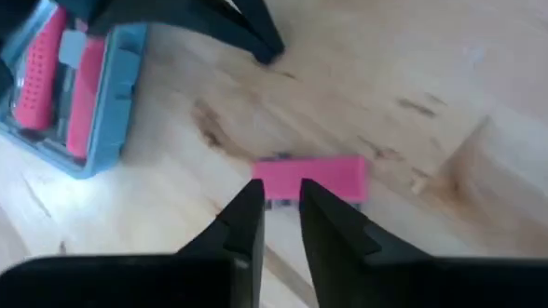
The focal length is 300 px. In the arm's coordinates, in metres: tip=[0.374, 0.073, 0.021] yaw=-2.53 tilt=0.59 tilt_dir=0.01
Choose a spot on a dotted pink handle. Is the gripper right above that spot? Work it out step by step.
Dotted pink handle: at (33, 108)
Going straight down, the gripper lands at: (317, 180)
Gap right in the image ≈ -0.184 m
Gap up in the image ≈ 0.036 m
Image right, in the arm's axes = (cos(yaw), sin(yaw)) = (cos(-2.53), sin(-2.53)) = (-0.819, -0.574)
Image up, in the arm's axes = (-sin(yaw), cos(yaw)) = (0.574, -0.819)
Move = gap right · image right + gap up · image up = -0.184 · (-0.819, -0.574) + 0.036 · (0.574, -0.819) = (0.171, 0.076) m
Goal = tip + move = (0.374, 0.073) + (0.171, 0.076) = (0.545, 0.149) m
Distance to move = √(0.171² + 0.076²) = 0.187 m
Lined up (within 0.02 m)? 0.187 ≥ 0.02, so no
